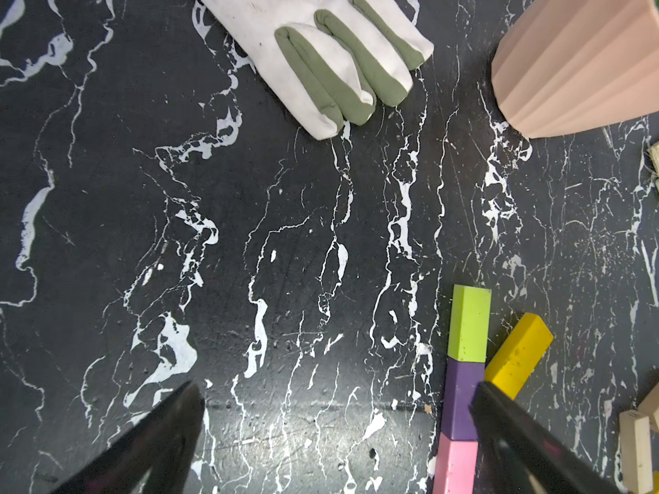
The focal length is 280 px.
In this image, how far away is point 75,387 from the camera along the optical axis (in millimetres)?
179

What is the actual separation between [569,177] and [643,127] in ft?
0.512

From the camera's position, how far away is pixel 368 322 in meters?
0.229

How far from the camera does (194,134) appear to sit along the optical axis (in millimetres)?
199

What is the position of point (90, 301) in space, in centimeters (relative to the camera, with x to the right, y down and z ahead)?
(-15.0, 3.2, 18.2)

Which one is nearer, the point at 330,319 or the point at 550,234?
the point at 330,319

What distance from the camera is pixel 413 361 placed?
23.8 centimetres

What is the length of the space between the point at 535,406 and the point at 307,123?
33.3 centimetres

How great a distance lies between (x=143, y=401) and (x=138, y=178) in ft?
0.450

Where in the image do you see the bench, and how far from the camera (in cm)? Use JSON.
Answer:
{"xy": [125, 214], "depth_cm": 18.8}

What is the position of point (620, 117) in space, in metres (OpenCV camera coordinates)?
(0.230, -0.095, 0.206)

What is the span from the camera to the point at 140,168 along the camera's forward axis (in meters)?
0.191

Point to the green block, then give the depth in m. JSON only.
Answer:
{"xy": [467, 325], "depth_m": 0.235}

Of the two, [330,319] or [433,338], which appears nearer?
[330,319]

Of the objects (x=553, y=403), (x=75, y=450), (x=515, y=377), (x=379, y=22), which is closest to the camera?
(x=75, y=450)

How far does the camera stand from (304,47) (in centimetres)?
21.1

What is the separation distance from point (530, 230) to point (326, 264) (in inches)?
8.66

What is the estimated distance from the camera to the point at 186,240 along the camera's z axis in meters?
0.197

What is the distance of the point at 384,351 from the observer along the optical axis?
0.231m
